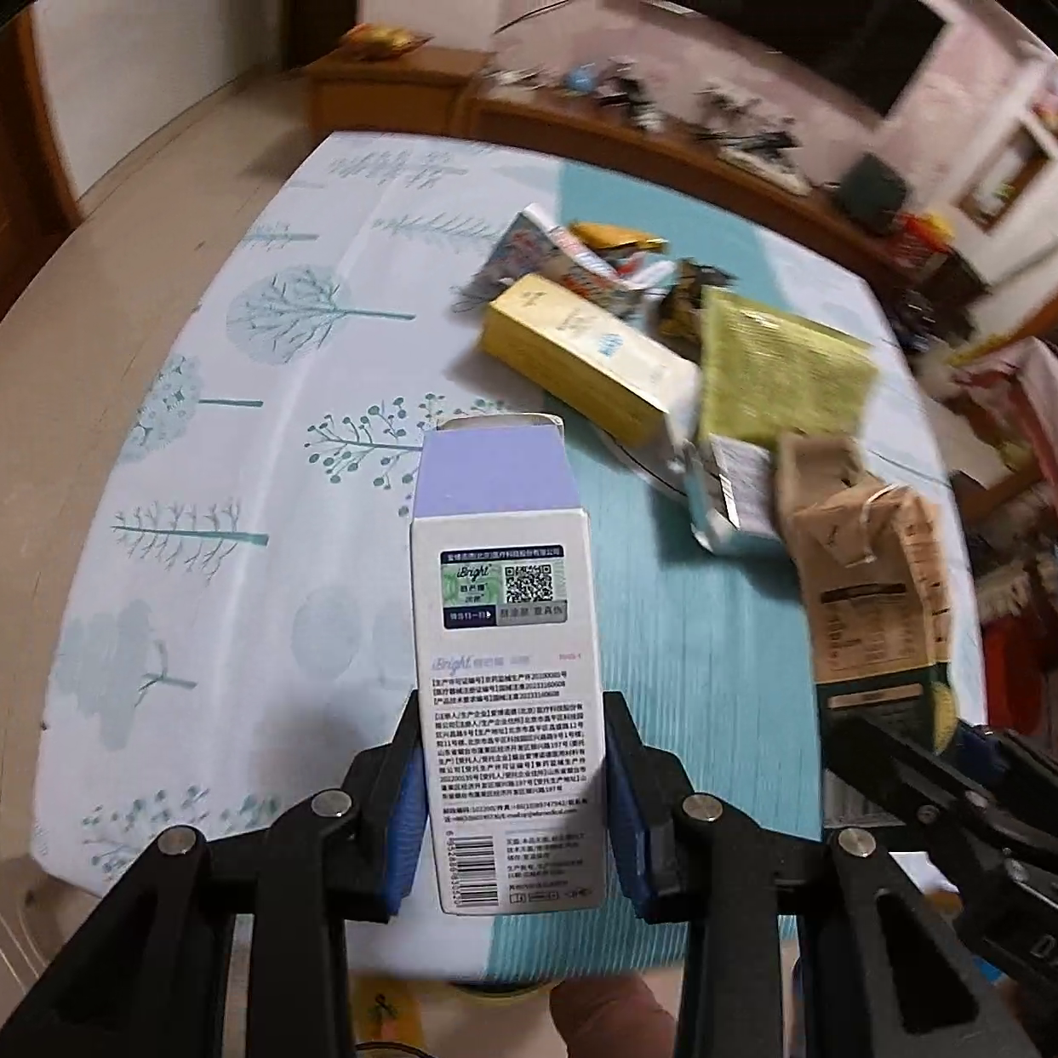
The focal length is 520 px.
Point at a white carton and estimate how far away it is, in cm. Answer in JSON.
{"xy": [508, 659], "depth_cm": 9.8}
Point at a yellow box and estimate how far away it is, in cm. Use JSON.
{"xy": [584, 355], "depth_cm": 24.6}
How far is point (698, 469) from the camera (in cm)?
26.0
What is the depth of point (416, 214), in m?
0.323
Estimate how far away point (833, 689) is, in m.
0.122
